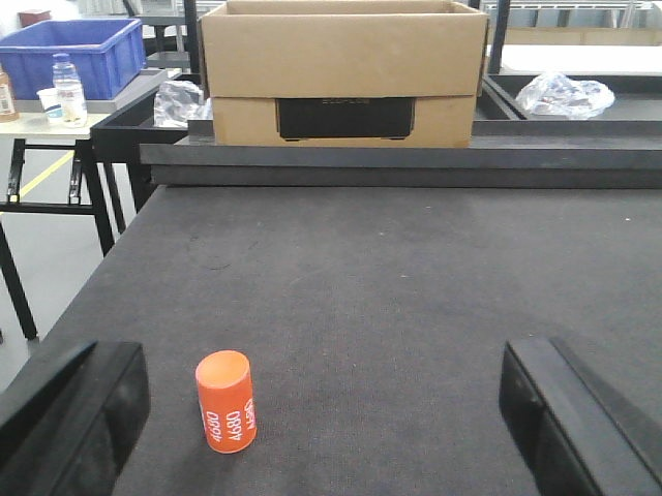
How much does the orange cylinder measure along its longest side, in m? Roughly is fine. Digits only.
0.1
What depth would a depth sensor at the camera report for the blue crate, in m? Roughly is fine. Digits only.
1.4
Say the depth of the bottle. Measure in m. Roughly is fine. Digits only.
1.3
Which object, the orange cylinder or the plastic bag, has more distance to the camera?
plastic bag
